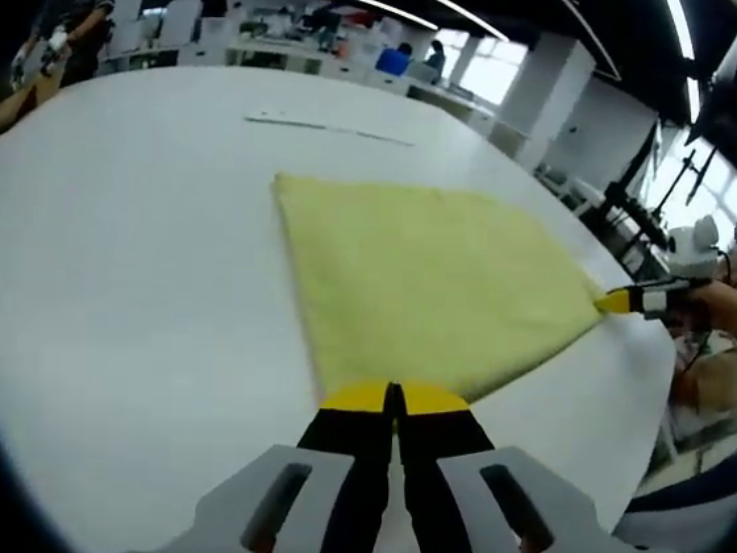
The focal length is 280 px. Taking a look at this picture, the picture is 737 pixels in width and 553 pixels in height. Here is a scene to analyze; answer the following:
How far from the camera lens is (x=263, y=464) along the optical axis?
0.187 ft

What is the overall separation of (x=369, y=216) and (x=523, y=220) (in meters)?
0.26

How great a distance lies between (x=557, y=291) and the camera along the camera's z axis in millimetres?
256

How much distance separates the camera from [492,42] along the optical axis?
3581mm

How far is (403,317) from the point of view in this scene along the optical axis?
0.17 m

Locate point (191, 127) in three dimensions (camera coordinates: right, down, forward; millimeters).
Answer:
(-240, -191, 276)

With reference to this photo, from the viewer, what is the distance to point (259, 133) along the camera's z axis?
30.6cm

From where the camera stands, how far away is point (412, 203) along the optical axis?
277mm

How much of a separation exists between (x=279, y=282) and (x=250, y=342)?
1.76 inches

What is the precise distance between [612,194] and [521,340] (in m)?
0.77

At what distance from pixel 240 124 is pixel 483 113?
3.02 meters

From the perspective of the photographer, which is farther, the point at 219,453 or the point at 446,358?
the point at 446,358

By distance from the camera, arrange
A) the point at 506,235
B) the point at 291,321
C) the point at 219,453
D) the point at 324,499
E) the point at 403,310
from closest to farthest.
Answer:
1. the point at 324,499
2. the point at 219,453
3. the point at 291,321
4. the point at 403,310
5. the point at 506,235

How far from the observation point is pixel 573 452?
12.5 centimetres

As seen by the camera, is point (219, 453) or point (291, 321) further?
point (291, 321)

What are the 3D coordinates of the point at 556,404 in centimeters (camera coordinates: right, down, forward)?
(13.2, 9.5, 15.2)

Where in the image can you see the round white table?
(132, 270)

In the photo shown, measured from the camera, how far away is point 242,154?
25.6 cm
